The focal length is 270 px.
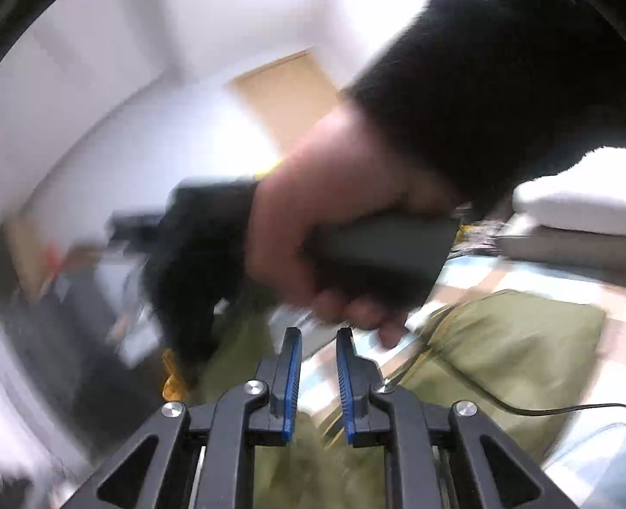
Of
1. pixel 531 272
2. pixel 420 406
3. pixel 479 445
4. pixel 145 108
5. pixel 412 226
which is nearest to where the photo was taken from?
pixel 479 445

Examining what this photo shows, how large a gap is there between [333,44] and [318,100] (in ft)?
2.494

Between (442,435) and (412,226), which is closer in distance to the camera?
(442,435)

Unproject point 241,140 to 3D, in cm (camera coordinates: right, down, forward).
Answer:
(-62.4, -99.3, 211.9)

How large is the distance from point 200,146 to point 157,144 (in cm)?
44.6

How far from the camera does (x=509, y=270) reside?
47.2 cm

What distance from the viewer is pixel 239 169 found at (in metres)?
2.133

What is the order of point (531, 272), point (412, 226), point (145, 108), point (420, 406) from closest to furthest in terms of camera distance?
point (420, 406) → point (412, 226) → point (531, 272) → point (145, 108)

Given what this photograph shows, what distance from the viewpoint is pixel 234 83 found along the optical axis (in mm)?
2070

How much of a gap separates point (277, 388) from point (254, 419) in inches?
0.67

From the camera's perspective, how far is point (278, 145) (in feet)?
7.101

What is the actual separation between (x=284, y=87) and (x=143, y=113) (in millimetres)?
1390

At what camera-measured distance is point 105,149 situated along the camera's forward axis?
190.0 centimetres

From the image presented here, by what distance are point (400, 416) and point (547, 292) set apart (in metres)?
0.479

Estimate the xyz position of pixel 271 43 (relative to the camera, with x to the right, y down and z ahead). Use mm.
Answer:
(-400, -1986, 1918)

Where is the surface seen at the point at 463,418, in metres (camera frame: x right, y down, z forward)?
(0.046, 0.049, 0.061)

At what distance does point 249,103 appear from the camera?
2106 mm

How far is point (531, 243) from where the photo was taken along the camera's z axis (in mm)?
417

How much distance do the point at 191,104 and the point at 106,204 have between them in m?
1.220

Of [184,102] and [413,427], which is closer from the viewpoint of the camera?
[413,427]

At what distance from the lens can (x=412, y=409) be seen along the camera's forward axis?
68 mm

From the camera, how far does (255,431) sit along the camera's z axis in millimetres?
68

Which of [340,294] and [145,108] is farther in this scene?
[145,108]
